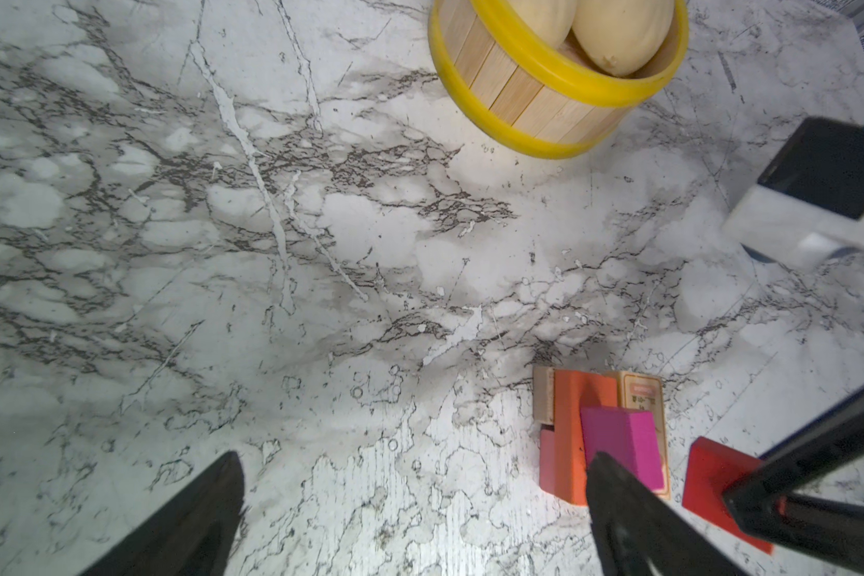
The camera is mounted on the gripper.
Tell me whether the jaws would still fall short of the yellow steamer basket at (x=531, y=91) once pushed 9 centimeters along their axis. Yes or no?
yes
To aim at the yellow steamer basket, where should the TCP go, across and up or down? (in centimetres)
7.2 centimeters to the right and 8.6 centimeters up
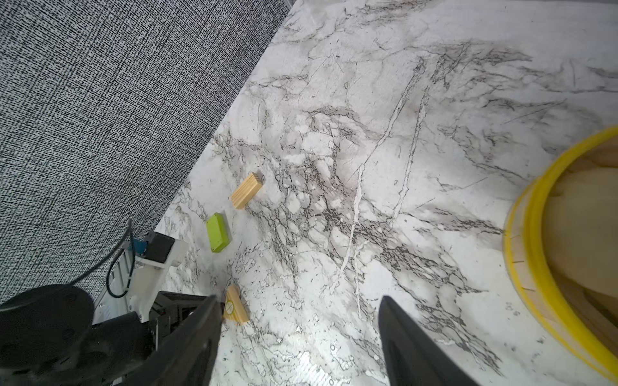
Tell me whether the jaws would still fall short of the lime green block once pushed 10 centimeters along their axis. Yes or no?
yes
